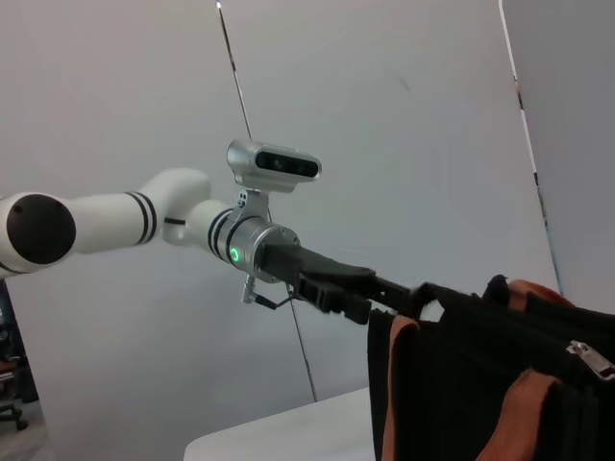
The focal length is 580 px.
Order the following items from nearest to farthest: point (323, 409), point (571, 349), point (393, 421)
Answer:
point (571, 349) → point (393, 421) → point (323, 409)

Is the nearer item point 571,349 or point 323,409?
point 571,349

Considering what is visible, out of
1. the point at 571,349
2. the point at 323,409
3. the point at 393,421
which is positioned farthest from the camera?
the point at 323,409

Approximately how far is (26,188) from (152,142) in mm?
183

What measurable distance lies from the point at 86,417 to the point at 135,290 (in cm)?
20.0

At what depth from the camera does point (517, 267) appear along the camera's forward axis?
91.8 cm

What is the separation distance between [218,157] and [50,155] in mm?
231

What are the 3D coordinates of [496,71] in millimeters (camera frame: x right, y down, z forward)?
(278, -245, 895)

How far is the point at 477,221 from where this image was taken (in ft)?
2.973

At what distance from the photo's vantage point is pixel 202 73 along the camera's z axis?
840mm

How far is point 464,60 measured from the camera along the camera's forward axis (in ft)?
2.912

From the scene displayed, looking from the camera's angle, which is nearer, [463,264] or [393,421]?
[393,421]

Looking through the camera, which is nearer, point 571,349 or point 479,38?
point 571,349

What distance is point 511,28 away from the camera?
0.890 meters

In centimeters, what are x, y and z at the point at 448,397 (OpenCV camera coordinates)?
(8.0, 9.9, 35.1)

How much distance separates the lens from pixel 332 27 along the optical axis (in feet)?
2.823

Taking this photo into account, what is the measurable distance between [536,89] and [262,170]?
512mm

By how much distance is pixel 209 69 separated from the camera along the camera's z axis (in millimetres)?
842

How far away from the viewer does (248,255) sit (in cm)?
55.5

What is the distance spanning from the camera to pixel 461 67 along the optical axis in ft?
2.913

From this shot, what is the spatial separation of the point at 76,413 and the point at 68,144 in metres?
0.391

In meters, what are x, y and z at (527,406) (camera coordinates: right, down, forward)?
(0.108, 0.089, 0.300)

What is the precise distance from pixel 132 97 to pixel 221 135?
13.4cm
